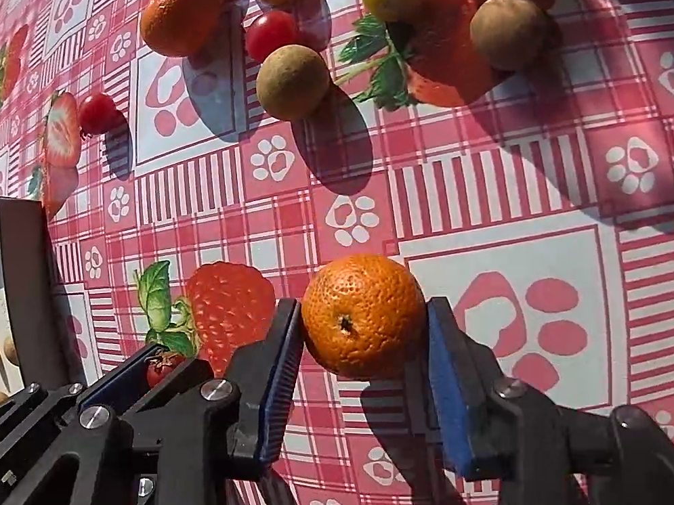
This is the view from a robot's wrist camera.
**Question:** Picture-wise, does getting the orange near (x=365, y=313) to the red cherry tomato near (x=275, y=30) require moving it down or up?
A. down B. up
**Answer:** B

**Question:** Is the orange near (x=365, y=313) too wide relative to a 2 cm gripper opening?
A. Yes B. No
**Answer:** A

